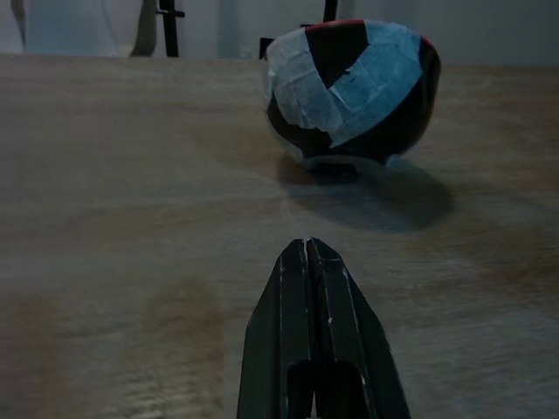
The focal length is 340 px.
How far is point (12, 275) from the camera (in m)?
0.135
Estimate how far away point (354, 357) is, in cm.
6.3
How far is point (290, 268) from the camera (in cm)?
8.9
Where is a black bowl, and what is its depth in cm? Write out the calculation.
Position in the image: (350, 87)
Edge pixels: (349, 20), (357, 158)
Size in pixels = √((357 − 349)² + (158 − 20)²) = 138 px
Actual size ≈ 7.3 cm
Distance from the camera = focal length × actual size / size in pixels = 340 × 7.3 / 138 = 18.0 cm
